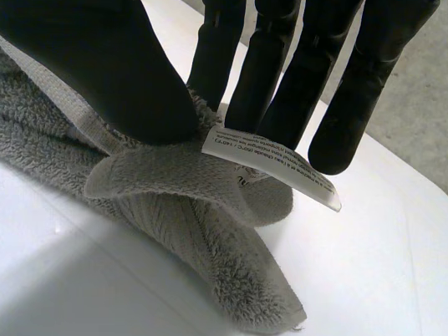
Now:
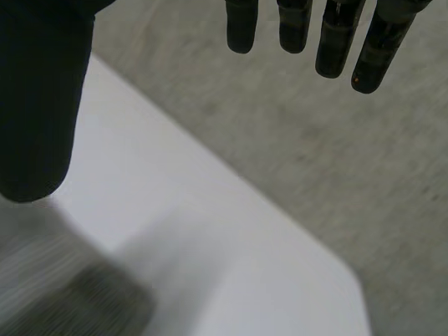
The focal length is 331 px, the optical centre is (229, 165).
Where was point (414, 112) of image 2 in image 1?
out of view
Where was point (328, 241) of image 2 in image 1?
[418, 162]
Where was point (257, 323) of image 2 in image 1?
[359, 218]
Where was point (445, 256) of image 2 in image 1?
out of view
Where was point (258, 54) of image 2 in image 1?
out of view
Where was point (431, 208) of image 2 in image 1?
out of view
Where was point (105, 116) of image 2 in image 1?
[176, 32]
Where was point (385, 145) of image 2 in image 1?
out of view
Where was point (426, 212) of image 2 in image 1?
out of view
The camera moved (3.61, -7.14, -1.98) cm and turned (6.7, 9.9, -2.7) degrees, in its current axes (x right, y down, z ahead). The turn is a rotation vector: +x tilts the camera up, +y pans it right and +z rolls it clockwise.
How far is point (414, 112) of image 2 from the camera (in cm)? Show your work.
Match in image 1: out of view, so can't triangulate
Depth ≈ 57.2 cm
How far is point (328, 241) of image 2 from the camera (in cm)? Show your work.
Match in image 1: (418, 162)
Lens distortion: small
With the camera's turn undone = (418, 162) rotated by (-6.7, -9.9, 2.7) degrees = (348, 207)
Parallax in y = 207 − 241 = -34 px
Pixels from centre = 207 − 165 = 42 px
Depth = (focal length × move down − pixels from centre × move ahead) ÷ parallax = (331 × (-7.14) − 42 × (-1.98)) ÷ (-34) = (-2363.34 − (-83.16)) ÷ (-34) = -2280.18 ÷ (-34) = 67.1 cm
